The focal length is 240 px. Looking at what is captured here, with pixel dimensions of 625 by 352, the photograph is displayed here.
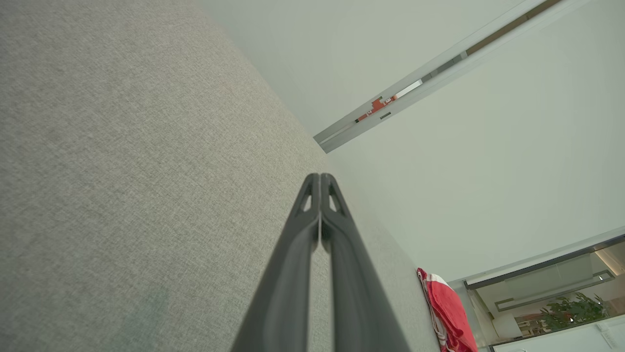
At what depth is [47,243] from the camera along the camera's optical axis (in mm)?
119

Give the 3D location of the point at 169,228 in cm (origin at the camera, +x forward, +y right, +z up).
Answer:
(17.1, -10.4, -4.4)

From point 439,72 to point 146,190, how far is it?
0.75 m

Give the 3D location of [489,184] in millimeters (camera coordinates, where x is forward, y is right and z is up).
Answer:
(830, 629, -58)

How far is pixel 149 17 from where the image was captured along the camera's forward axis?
258 millimetres

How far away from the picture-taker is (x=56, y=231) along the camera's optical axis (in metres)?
0.12

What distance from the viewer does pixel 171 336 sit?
0.15m

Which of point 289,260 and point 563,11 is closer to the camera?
point 289,260

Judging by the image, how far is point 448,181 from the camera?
0.84m

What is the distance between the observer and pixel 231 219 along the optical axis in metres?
0.21

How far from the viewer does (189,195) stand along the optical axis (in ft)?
0.64

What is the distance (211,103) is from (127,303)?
0.20 m

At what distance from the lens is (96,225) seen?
139mm

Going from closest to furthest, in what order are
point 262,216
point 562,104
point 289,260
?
point 289,260 → point 262,216 → point 562,104

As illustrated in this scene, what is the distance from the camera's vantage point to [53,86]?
0.15m

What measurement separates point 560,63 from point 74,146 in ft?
3.19

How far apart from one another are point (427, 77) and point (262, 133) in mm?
579

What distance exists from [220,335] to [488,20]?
823mm

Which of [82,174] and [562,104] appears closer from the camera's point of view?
[82,174]

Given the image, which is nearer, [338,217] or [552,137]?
[338,217]

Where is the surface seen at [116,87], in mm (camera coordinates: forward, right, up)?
(186, -157, 65)

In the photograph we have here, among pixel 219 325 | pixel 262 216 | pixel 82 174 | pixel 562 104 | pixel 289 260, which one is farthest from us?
pixel 562 104

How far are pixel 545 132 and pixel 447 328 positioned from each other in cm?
65.8
